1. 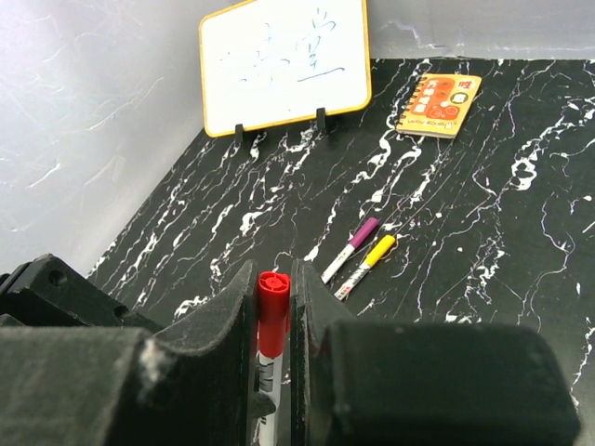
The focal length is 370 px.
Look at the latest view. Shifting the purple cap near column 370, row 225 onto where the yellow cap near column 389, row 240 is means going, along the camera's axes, 1.6 cm right, 1.7 cm down and 2.1 cm back.
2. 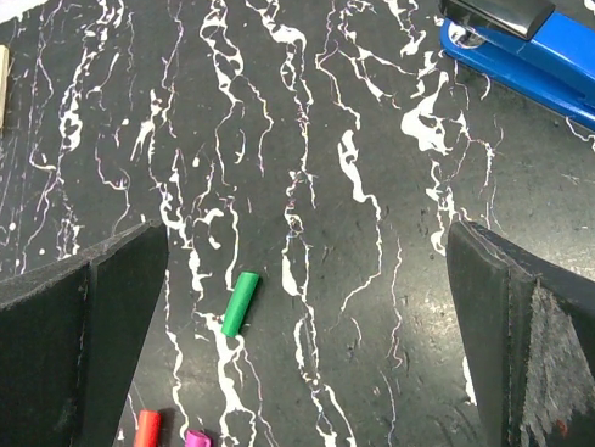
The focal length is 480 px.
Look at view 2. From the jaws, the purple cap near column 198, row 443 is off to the left as seen in the photo.
